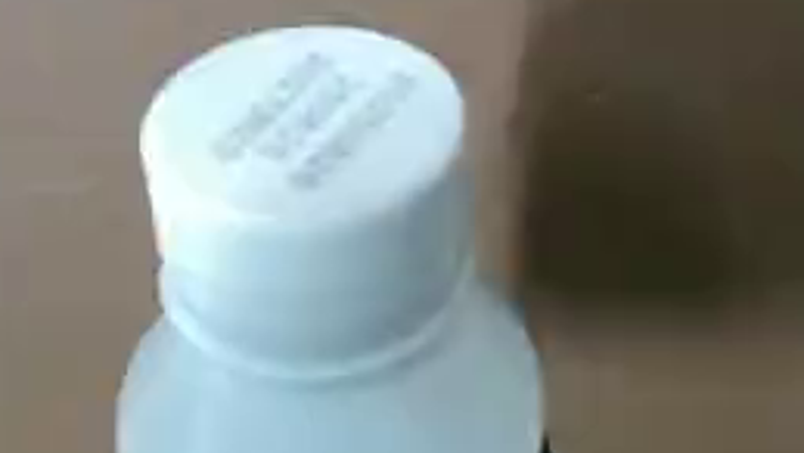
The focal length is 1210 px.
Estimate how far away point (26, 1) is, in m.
0.173
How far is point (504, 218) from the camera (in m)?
0.188
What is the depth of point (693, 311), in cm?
19.5
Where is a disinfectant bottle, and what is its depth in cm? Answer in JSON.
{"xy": [333, 395], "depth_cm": 10.4}
